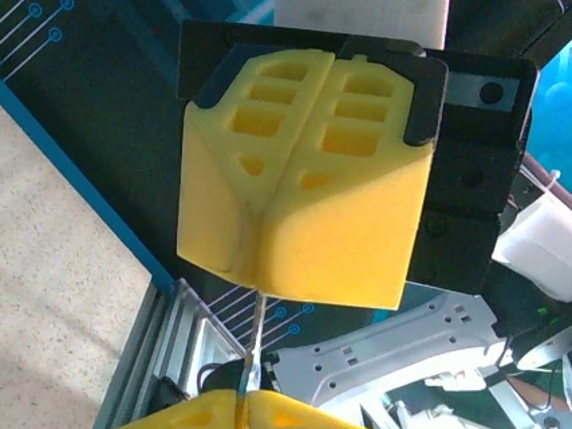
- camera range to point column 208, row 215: 0.098 m
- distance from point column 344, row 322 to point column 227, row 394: 0.731 m
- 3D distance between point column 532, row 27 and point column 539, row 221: 0.158 m
